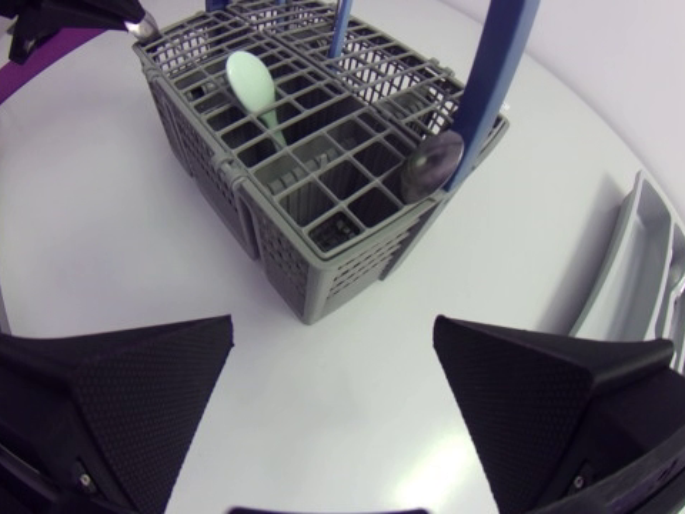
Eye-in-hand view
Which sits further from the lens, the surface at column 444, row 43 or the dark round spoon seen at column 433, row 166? Between the dark round spoon seen at column 433, row 166 and the surface at column 444, row 43, the one lying at greater depth is the surface at column 444, row 43.
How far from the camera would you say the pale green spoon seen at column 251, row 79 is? In this image, the depth of the pale green spoon seen at column 251, row 79 is roughly 12.7 cm.
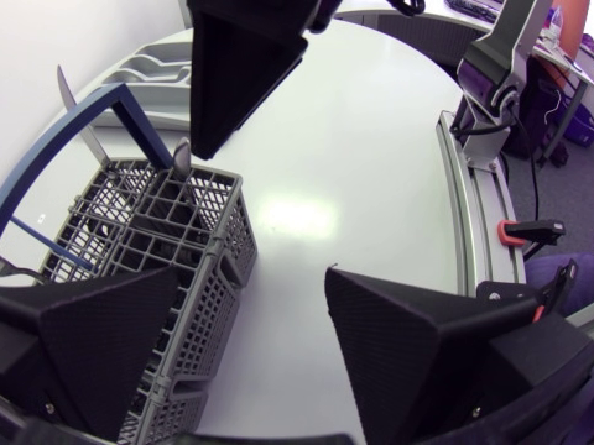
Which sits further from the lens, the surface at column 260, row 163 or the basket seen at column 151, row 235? Between the basket seen at column 151, row 235 and the surface at column 260, row 163, the one lying at greater depth is the surface at column 260, row 163.
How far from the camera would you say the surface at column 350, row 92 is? In this image, the depth of the surface at column 350, row 92 is roughly 45.7 cm.
